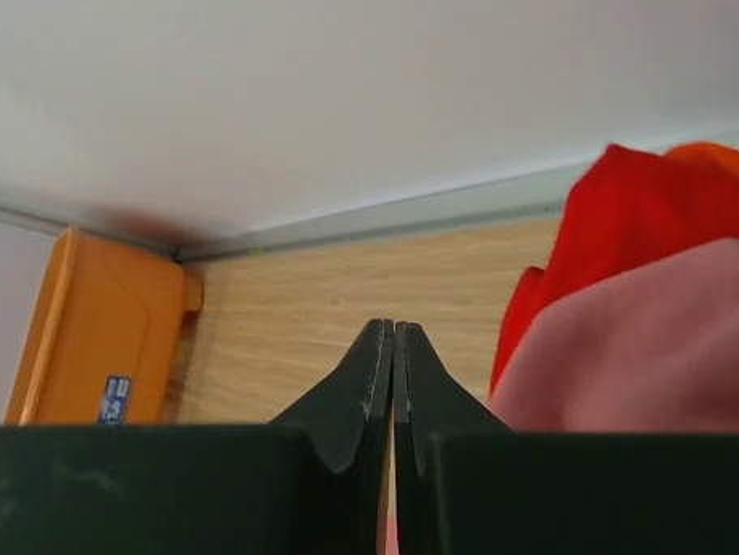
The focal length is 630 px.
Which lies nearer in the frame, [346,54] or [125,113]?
[346,54]

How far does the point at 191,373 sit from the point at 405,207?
1.412ft

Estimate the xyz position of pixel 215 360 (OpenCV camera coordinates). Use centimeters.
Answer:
(-18.0, 9.7, 75.6)

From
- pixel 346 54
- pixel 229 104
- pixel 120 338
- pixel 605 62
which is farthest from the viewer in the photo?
pixel 120 338

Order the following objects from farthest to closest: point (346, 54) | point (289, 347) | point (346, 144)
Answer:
point (289, 347) > point (346, 144) > point (346, 54)

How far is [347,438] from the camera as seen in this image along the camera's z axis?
0.08 meters

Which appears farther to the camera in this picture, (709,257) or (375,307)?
(375,307)

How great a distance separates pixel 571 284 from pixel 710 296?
5.5 cm

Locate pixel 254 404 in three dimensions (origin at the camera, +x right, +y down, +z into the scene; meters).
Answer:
(-0.115, 0.126, 0.644)

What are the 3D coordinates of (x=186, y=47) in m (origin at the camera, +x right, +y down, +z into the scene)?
(-0.095, -0.120, 0.330)

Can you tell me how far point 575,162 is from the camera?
372 millimetres

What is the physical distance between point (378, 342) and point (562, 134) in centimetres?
26.9

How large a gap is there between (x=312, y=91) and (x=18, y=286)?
2.504 ft

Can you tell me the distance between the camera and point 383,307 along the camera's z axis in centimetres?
50.2

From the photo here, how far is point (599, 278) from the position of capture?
0.18 m

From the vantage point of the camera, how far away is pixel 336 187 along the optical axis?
52.8 cm

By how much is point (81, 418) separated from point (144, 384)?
0.251 feet

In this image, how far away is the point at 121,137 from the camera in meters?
0.51

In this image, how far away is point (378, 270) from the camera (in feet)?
1.70

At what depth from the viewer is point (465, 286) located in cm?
42.7

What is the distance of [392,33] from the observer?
27.8cm

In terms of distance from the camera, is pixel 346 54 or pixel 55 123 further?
pixel 55 123

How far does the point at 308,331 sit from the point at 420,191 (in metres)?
0.18
